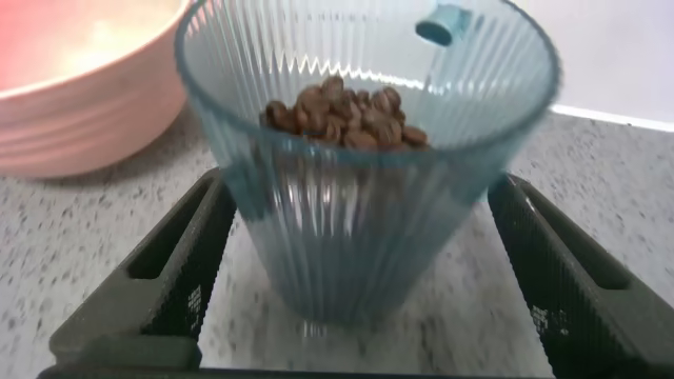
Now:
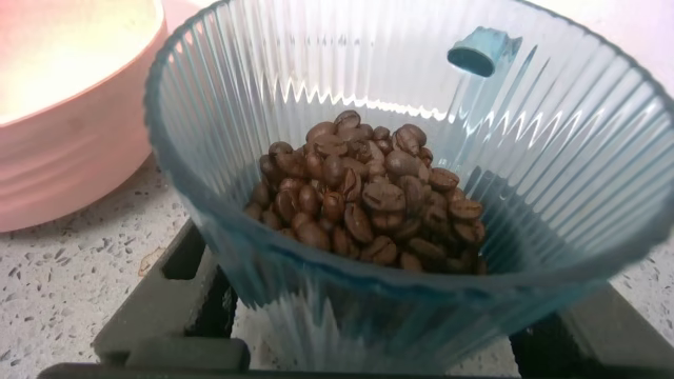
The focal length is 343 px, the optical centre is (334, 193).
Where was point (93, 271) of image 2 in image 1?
[131, 213]
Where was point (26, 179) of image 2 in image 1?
[81, 129]
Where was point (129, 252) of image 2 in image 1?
[160, 198]
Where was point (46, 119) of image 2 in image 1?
[99, 78]
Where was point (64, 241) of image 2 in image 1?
[106, 189]
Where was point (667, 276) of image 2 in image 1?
[632, 230]
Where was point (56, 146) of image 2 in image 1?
[105, 102]
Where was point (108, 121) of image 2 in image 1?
[146, 82]
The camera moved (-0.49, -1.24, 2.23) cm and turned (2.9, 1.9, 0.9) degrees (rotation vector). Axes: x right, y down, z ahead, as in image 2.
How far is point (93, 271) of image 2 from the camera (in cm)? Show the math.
Same point in image 1: (131, 213)
Lens distortion: small
Corrected for the turn = (131, 213) rotated by (-2.9, -1.9, -0.9) degrees = (115, 234)
Disparity in y = 234 - 271 = -37 px
Pixels from centre = 234 - 193 = 41 px
Depth = (focal length * move down - pixels from centre * move ahead) / disparity = (343 * (-1.24) - 41 * 2.23) / (-37) = (-425.32 - 91.43) / (-37) = -516.75 / (-37) = 14.0 cm
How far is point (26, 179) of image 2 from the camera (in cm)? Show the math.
Same point in image 1: (81, 129)
Lens distortion: small
Corrected for the turn = (81, 129) rotated by (-2.9, -1.9, -0.9) degrees = (64, 150)
Disparity in x = 64 - 26 = 38 px
Pixels from centre = 64 - 334 = -270 px
Depth = (focal length * move right - pixels from centre * move ahead) / disparity = (343 * (-0.49) - (-270) * 2.23) / 38 = (-168.07 - (-602.1)) / 38 = 434.03 / 38 = 11.4 cm
